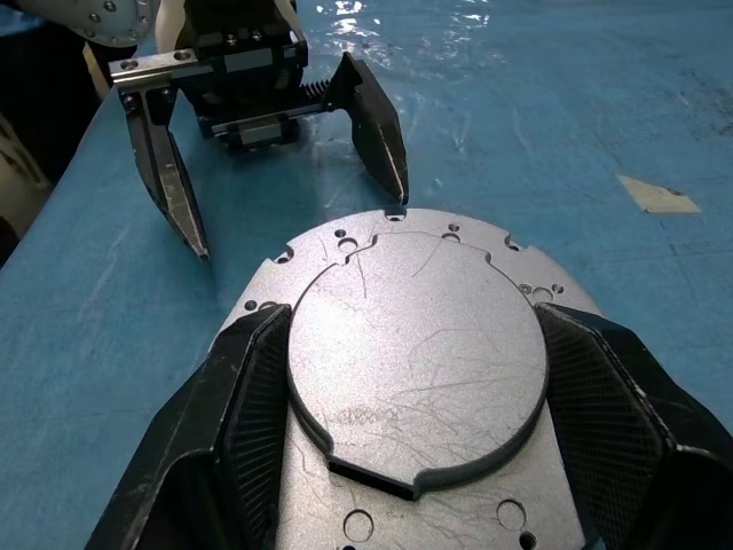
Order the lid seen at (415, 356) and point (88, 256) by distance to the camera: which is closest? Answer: The lid seen at (415, 356) is in front.
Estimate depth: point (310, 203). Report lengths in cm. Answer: Point (310, 203) sits about 20.8 cm away.
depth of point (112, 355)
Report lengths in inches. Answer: The camera is 6.2 in from point (112, 355).
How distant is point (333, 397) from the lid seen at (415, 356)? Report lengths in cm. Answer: About 1.8 cm.
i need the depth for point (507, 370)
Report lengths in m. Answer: 0.088 m.
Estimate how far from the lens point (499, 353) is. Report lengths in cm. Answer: Estimated at 9.0 cm.
